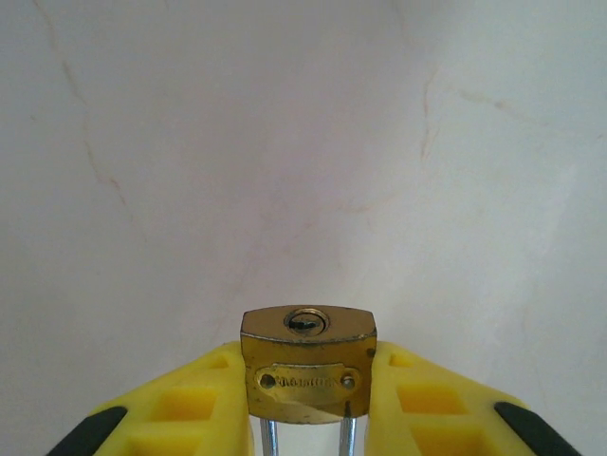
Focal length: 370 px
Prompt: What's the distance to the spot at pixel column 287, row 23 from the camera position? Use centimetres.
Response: 18.2 centimetres

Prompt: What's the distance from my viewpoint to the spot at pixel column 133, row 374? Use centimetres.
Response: 17.5 centimetres

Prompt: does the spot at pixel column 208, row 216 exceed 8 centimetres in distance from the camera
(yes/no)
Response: yes

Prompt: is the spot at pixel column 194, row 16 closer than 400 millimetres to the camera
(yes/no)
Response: yes

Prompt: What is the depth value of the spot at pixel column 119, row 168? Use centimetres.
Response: 18.1 centimetres

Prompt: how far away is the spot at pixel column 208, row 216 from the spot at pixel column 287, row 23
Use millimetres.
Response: 102 millimetres

